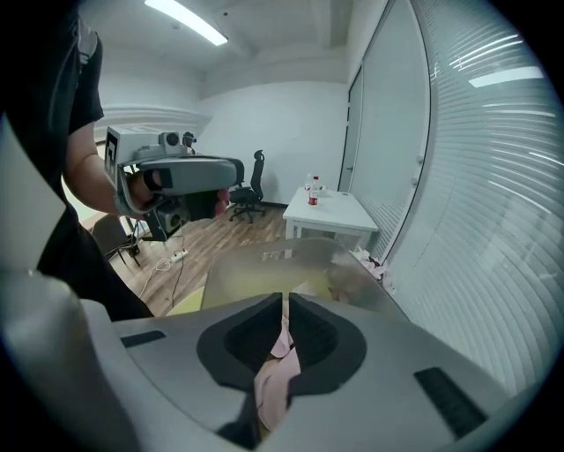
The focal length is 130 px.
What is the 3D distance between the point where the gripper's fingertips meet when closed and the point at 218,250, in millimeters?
1767

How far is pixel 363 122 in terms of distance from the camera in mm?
1067

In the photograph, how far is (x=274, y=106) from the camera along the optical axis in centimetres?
195.9

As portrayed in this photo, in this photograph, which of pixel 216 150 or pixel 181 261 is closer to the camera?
pixel 181 261

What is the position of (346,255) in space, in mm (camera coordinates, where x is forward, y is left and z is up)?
(264, -134, -62)

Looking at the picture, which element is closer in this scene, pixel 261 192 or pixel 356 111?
pixel 356 111

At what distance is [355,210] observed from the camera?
956 millimetres

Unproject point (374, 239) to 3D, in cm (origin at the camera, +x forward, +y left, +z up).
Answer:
(80.2, -61.3, -9.2)

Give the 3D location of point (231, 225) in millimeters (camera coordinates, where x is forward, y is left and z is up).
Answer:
(2172, 888, 9)

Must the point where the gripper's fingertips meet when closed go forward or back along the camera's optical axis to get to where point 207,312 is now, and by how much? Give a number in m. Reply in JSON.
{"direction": "back", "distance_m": 0.042}

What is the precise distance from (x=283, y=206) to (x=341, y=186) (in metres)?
1.238

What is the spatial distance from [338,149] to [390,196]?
1.936m

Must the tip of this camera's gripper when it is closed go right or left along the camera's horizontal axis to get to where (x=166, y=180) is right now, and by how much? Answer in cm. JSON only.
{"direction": "left", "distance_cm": 10.0}

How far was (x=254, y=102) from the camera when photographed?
1968 mm

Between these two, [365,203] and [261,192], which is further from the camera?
[261,192]

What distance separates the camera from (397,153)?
0.561m

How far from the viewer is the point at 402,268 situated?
19.33 inches

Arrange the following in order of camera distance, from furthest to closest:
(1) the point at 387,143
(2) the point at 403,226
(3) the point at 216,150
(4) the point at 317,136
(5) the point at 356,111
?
(3) the point at 216,150, (4) the point at 317,136, (5) the point at 356,111, (1) the point at 387,143, (2) the point at 403,226

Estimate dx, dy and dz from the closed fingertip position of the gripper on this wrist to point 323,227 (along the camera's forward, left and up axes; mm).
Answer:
(703, -257, 45)

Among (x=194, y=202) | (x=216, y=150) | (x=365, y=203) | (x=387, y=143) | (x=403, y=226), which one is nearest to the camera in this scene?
(x=194, y=202)

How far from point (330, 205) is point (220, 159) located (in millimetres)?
1020

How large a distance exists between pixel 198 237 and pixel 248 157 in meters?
1.784

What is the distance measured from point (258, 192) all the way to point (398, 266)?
2141mm

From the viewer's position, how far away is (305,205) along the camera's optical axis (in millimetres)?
995

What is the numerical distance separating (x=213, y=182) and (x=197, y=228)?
240.6 cm

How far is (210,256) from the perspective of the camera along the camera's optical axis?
5.003 feet

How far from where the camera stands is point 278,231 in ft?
6.769
